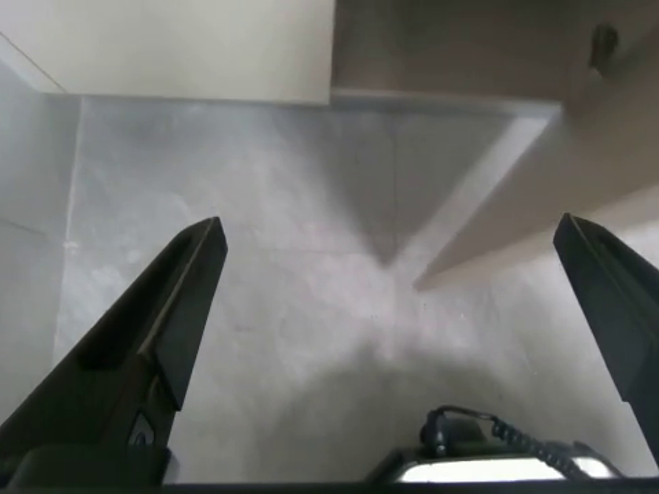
What's the depth to the point at (622, 457), in cm? Reply in plain English.
Answer: The point at (622, 457) sits 69.3 cm from the camera.
Give me the depth of the point at (364, 98). (in cm) Reply in plain English.
Answer: From the viewpoint of this photo, the point at (364, 98) is 69.4 cm away.
Tell me how far into the scene the grey floor at (389, 225) sits, measured from the camera. (in cm) Reply in plain English.
Answer: The scene depth at the grey floor at (389, 225) is 77.2 cm.
Determine whether the point at (128, 133) is positioned farther from the camera than the point at (21, 148). True or false?
Answer: True.
depth of the point at (206, 405)
(in cm) Reply in plain English.
Answer: Relative to the camera, the point at (206, 405) sits at a depth of 70.1 cm.
At what distance from the camera does the point at (99, 158) appear, in cm? Reply in plain English.
Answer: The point at (99, 158) appears at a camera distance of 77.6 cm.
Is the gap between the camera and the point at (527, 52) smaller than 110 cm? True or false?
Answer: True.
